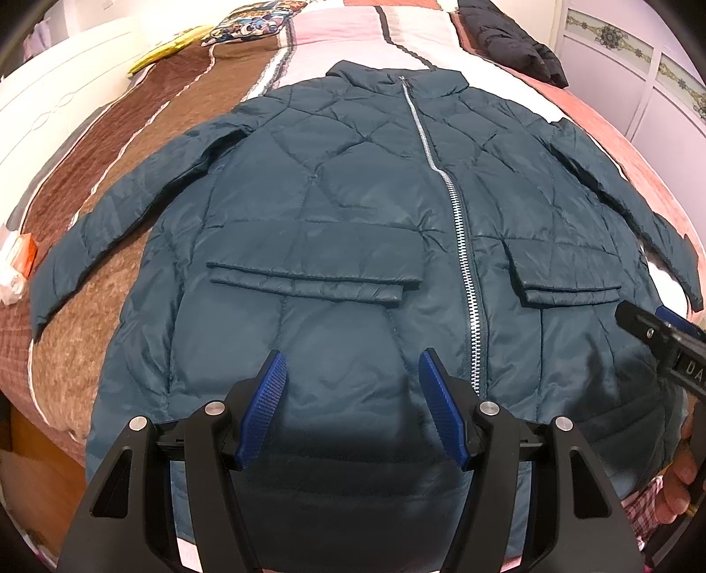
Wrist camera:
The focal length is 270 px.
estimated depth of the dark teal quilted jacket located at (353, 211) - 0.19 m
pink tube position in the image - Not in frame
point (580, 289) depth estimate - 0.16 m
